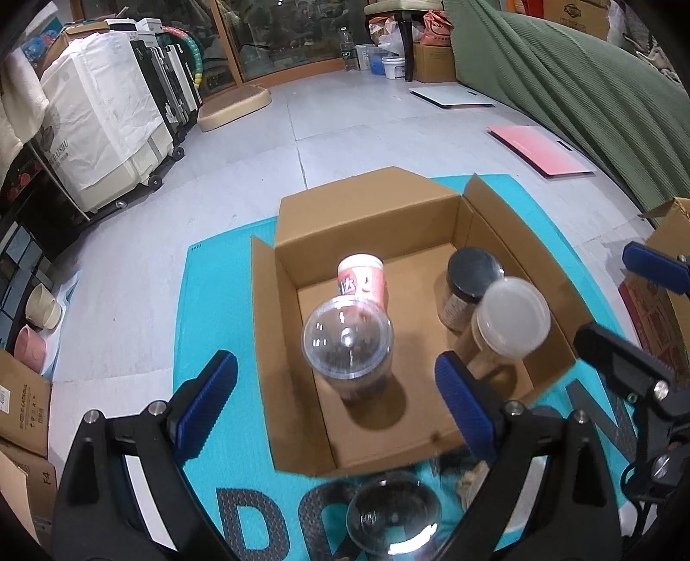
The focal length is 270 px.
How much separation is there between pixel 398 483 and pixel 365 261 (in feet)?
0.70

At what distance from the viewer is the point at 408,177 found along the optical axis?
38.1 cm

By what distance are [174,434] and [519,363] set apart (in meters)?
0.31

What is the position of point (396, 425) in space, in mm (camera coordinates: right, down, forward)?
(58, 145, 227)

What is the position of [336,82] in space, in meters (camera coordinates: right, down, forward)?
(-0.005, -1.020, 1.118)

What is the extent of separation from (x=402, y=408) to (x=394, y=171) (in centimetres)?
37.7

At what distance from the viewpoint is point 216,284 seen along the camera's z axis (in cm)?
38.0

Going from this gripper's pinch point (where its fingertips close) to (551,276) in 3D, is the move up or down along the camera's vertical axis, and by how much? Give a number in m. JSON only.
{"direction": "up", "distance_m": 0.035}

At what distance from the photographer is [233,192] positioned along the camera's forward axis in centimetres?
56.1

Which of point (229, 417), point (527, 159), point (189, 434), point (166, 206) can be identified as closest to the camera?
point (189, 434)

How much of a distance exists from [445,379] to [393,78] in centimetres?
140.5

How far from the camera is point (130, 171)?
597 millimetres

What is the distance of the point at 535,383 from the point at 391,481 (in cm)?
19.9

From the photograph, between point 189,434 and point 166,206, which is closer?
point 189,434

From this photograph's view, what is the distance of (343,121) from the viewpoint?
71.0cm

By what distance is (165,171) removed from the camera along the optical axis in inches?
31.50

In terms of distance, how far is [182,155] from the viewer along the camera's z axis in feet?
2.76

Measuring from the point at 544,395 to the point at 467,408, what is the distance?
0.24 metres

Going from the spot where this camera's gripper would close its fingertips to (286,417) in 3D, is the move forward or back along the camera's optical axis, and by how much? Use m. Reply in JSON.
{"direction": "forward", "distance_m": 0.032}

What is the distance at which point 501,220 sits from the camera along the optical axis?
0.23m

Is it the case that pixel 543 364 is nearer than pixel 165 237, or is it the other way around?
pixel 543 364

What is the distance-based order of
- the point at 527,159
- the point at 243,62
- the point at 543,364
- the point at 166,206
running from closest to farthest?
1. the point at 543,364
2. the point at 527,159
3. the point at 166,206
4. the point at 243,62

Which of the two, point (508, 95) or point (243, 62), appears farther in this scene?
point (243, 62)

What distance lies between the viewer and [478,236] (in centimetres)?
27.8

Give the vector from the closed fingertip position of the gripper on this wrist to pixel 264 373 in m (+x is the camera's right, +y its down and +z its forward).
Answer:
(-0.049, 0.031, 0.038)

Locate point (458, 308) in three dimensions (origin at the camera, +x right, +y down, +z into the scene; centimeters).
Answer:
(11.5, 3.0, 23.4)

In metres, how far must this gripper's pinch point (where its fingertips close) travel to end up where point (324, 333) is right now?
0.03
